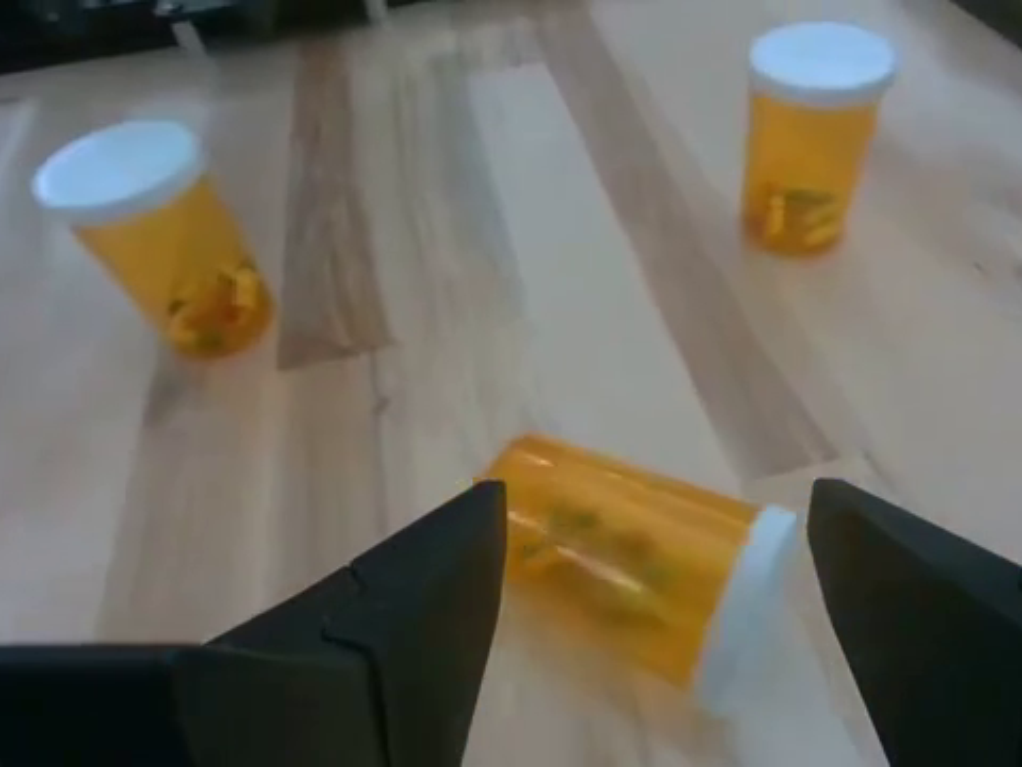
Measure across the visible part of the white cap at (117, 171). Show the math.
Physical size ~ 4.6 cm
Edges: (37, 199), (198, 145)
Apparent size = sqrt((198 - 37)**2 + (199 - 145)**2) = 170 px
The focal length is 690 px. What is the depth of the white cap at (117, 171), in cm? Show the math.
Depth = focal length * physical size / apparent size = 690 * 4.6 / 170 = 18.7 cm
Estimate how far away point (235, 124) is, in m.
0.348
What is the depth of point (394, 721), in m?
0.064
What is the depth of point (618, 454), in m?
0.204
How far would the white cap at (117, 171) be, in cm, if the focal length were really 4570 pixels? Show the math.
Depth = focal length * physical size / apparent size = 4570 * 4.6 / 170 = 123.7 cm
